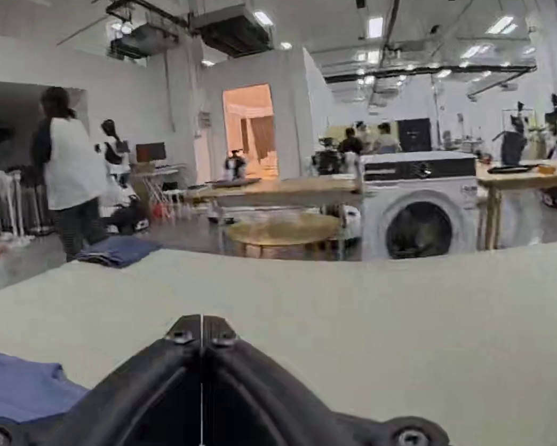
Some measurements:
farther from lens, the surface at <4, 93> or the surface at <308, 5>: The surface at <308, 5>.
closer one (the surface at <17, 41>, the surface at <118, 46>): The surface at <17, 41>.
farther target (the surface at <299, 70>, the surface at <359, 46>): The surface at <359, 46>.
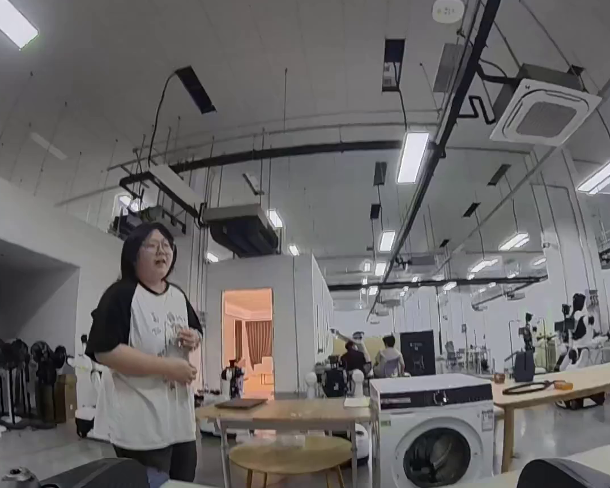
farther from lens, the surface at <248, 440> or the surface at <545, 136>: The surface at <545, 136>.
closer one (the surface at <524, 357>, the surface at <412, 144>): The surface at <524, 357>.
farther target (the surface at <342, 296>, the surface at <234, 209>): The surface at <342, 296>.
